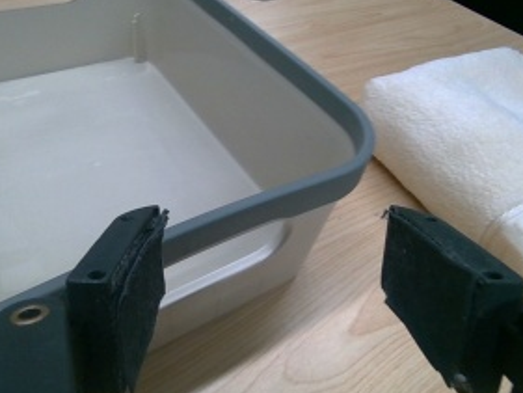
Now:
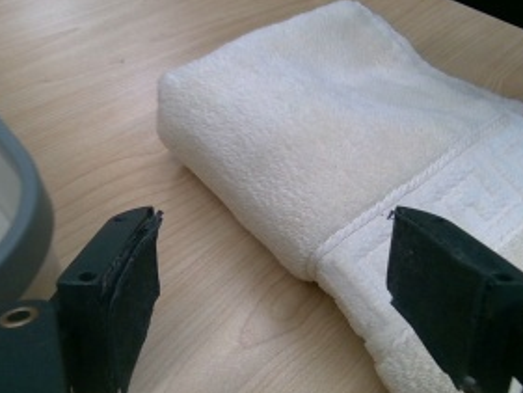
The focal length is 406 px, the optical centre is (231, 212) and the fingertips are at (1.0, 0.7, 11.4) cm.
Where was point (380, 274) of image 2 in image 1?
out of view
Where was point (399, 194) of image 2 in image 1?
out of view
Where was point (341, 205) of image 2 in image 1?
out of view
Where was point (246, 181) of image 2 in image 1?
[441, 163]
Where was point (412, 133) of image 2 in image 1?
out of view
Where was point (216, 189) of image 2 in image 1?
[405, 169]
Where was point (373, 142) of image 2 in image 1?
out of view
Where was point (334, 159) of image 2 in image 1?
[516, 156]
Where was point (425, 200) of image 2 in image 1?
out of view
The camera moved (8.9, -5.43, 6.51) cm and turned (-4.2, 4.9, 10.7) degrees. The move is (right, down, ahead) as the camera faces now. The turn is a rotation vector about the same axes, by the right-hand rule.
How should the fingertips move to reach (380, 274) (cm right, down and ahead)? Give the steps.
Same point in image 1: out of view, so can't triangulate
Estimated depth ≈ 15.1 cm
Right of the camera = (x - centre x) · depth / focal length = (380 - 231) · 15.1 / 406 = 5.5 cm
Down from the camera = (y - centre y) · depth / focal length = (274 - 212) · 15.1 / 406 = 2.3 cm
From the fingertips = (right, down, depth) - fingertips = (5.5, 2.3, 15.1) - (1.0, 0.7, 11.4) = (4.5, 1.6, 3.7) cm
Between the fingers? no
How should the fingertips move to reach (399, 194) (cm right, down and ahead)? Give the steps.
Same point in image 1: out of view, so can't triangulate
Estimated depth ≈ 16.8 cm
Right of the camera = (x - centre x) · depth / focal length = (399 - 231) · 16.8 / 406 = 7.0 cm
Down from the camera = (y - centre y) · depth / focal length = (194 - 212) · 16.8 / 406 = -0.7 cm
From the fingertips = (right, down, depth) - fingertips = (7.0, -0.7, 16.8) - (1.0, 0.7, 11.4) = (6.0, -1.4, 5.4) cm
Between the fingers? no
